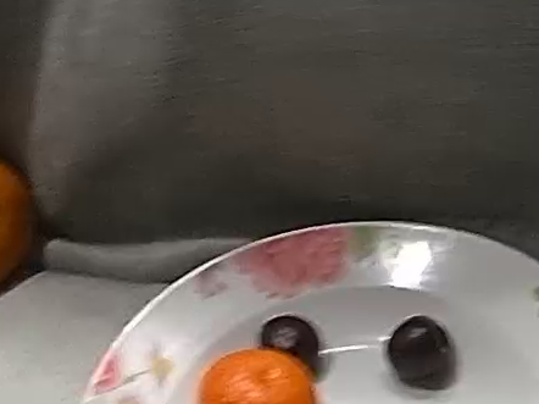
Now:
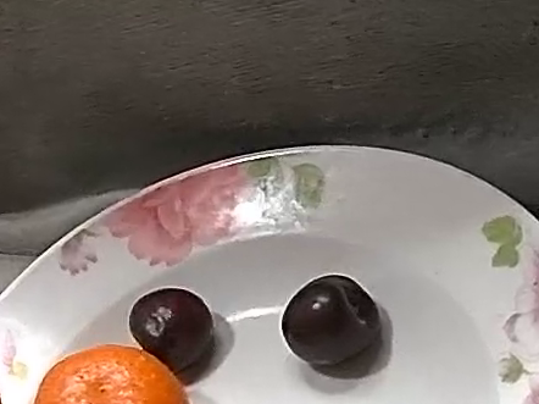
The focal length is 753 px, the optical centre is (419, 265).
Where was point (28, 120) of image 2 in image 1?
[160, 170]
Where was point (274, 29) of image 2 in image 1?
[396, 135]
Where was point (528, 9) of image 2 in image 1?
out of view
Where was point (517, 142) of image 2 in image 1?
out of view
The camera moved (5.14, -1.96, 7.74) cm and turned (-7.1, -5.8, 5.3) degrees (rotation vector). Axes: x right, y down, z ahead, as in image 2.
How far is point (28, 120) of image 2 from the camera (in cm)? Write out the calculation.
Match in image 1: (160, 170)
Lens distortion: too large to triangulate
Depth ~ 23.4 cm
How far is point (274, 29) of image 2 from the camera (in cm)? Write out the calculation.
Match in image 1: (396, 135)
Lens distortion: too large to triangulate
Depth ~ 19.0 cm
